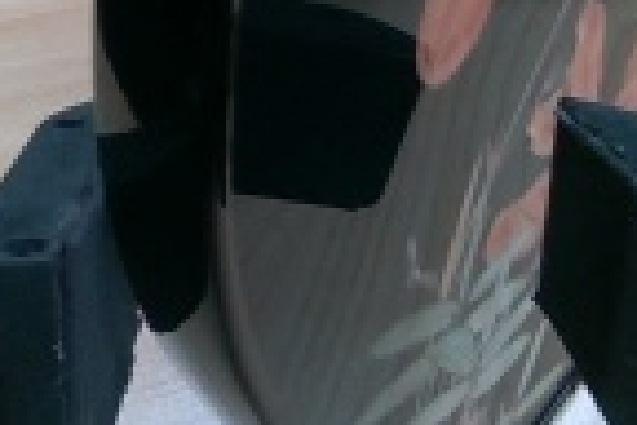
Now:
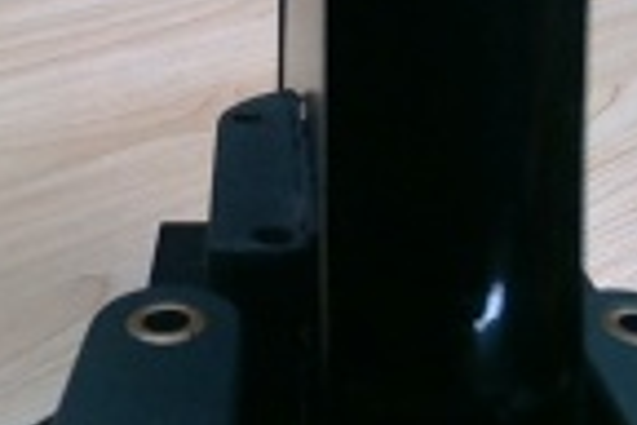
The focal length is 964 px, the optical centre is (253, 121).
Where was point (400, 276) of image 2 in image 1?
moved
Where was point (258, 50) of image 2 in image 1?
out of view
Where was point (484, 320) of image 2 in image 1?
moved
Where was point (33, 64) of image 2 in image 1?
out of view
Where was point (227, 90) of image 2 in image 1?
out of view
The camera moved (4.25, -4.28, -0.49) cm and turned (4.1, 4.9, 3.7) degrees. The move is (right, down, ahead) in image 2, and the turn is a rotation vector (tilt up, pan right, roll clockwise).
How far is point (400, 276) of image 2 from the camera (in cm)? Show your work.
In image 1: it moved, so can't triangulate
Depth ≈ 6.2 cm
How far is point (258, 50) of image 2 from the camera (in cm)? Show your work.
In image 1: out of view, so can't triangulate
Depth ≈ 38.0 cm
